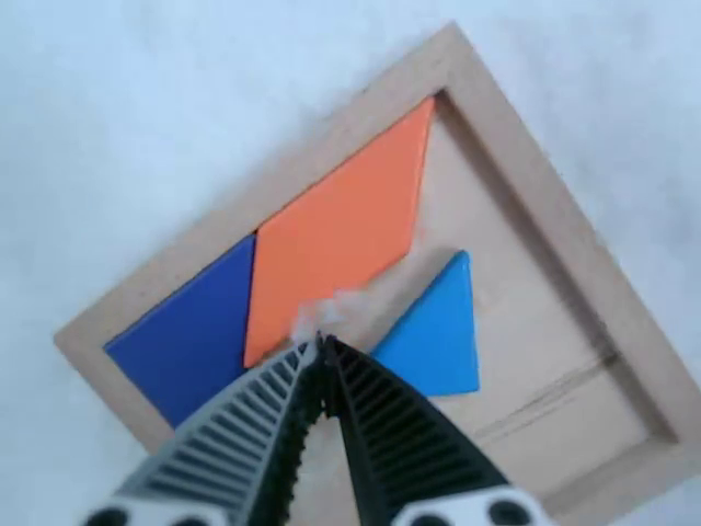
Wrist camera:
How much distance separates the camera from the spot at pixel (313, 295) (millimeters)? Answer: 112
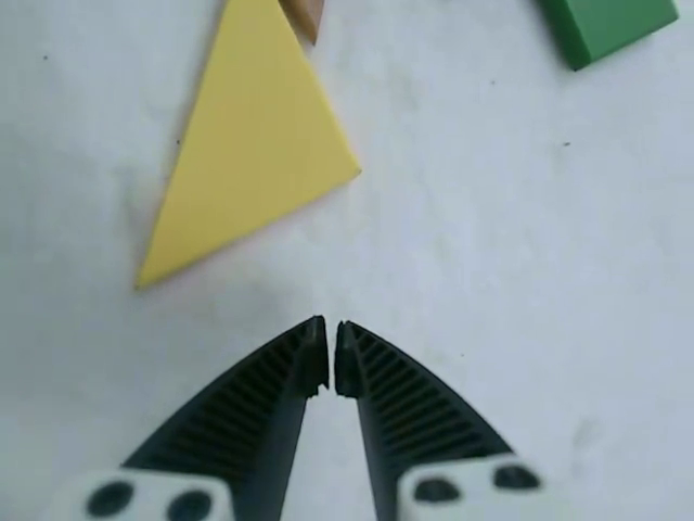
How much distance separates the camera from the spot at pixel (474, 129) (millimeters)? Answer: 161
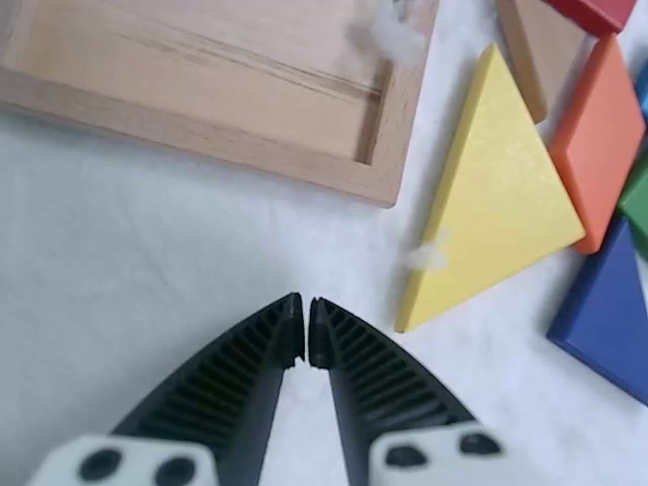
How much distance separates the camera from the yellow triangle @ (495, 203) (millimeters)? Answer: 154
